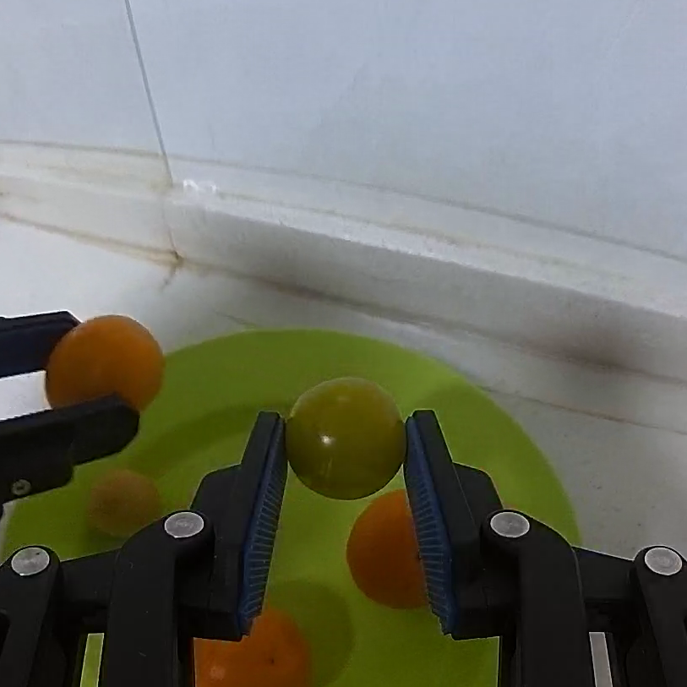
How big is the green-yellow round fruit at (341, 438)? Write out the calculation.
True size ≈ 2.6 cm
Endpoints: (286, 438), (405, 438)
Size in pixels = 405 - 286 = 119 px
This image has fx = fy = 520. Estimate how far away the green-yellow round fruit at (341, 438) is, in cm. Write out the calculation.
Distance = focal length * true size / size in pixels = 520 * 2.6 / 119 = 11.4 cm
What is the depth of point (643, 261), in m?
0.199
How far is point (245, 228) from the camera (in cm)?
25.7
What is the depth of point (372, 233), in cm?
23.6
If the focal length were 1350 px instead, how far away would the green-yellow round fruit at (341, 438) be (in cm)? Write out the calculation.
Distance = focal length * true size / size in pixels = 1350 * 2.6 / 119 = 29.5 cm
